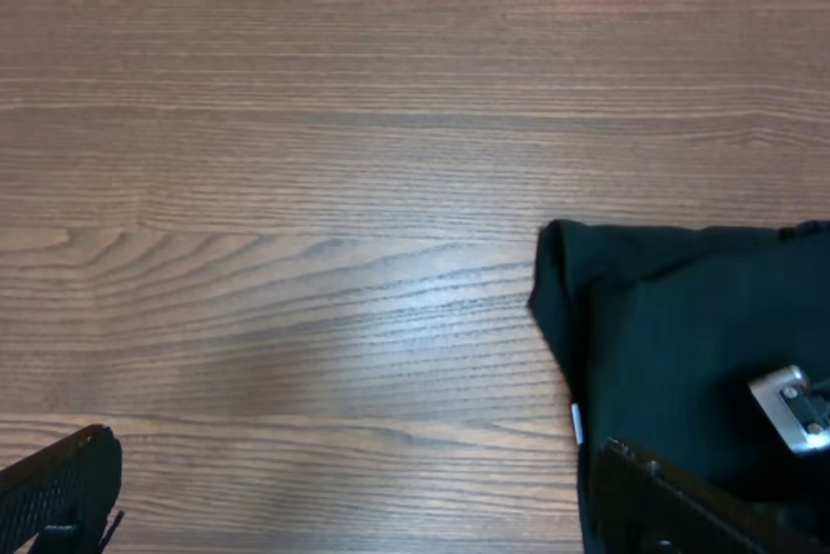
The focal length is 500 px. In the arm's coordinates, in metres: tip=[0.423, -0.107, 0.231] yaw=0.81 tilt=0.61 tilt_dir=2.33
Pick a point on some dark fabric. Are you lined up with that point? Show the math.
Dark fabric: pixel (677, 310)
Going straight down, the gripper lands at: (344, 385)
Error right in the picture ~ 0.212 m
Error up in the picture ~ 0.050 m
Picture right, in the arm's axes = (cos(yaw), sin(yaw)) = (cos(0.81), sin(0.81)) = (0.689, 0.724)
Picture up, in the arm's axes = (-sin(yaw), cos(yaw)) = (-0.724, 0.689)
Move = error right * picture right + error up * picture up = 0.212 * (0.689, 0.724) + 0.050 * (-0.724, 0.689) = (0.110, 0.188) m
Target = tip + move = (0.423, -0.107) + (0.110, 0.188) = (0.533, 0.081) m
Length of the move = sqrt(0.110**2 + 0.188**2) = 0.218 m
Lined up (within 0.02 m)? 0.218 >= 0.02, so no
